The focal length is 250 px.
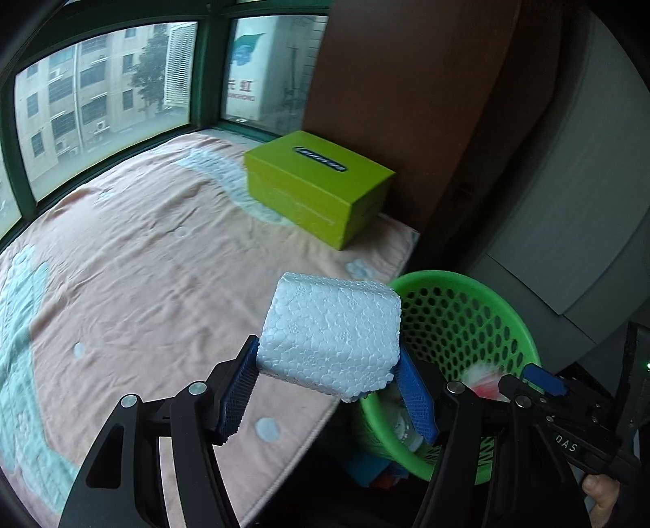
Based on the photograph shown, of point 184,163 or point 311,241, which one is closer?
point 311,241

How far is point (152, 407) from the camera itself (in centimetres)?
6.3

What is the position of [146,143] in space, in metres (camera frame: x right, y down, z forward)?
(-0.526, -0.395, 0.521)

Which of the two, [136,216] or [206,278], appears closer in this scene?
[206,278]

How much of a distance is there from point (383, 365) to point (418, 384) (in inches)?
0.92

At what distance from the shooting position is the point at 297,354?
10.2 centimetres

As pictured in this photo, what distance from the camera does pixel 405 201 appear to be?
42.7cm

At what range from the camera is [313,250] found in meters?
0.36

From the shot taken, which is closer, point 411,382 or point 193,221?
point 411,382

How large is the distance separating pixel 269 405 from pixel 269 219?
0.28m

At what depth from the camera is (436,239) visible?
782mm

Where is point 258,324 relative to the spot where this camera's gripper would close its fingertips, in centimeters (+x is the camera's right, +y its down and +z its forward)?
(-7.3, 1.8, 13.7)

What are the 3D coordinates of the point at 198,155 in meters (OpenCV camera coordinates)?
(-0.313, -0.303, 0.515)

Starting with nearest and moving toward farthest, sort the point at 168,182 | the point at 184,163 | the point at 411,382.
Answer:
the point at 411,382 < the point at 168,182 < the point at 184,163

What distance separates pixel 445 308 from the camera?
1.138 feet

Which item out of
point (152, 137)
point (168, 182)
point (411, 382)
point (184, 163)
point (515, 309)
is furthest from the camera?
point (515, 309)

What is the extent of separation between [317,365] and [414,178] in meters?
0.39

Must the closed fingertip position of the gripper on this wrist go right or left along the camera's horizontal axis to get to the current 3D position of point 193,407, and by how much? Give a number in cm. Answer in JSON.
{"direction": "left", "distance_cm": 3.9}

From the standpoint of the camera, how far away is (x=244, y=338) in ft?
0.83

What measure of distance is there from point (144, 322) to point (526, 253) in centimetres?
82.8

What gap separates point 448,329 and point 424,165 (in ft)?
0.90

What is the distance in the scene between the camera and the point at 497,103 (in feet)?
1.34

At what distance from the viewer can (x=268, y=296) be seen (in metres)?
0.29

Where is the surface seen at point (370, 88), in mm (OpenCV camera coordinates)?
(76, -313, 324)

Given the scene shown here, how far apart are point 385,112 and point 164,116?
0.66 metres

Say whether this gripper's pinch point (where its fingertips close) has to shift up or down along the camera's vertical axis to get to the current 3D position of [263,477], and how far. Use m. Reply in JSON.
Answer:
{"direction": "down", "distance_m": 0.144}

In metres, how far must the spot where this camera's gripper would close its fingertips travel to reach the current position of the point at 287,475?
0.15
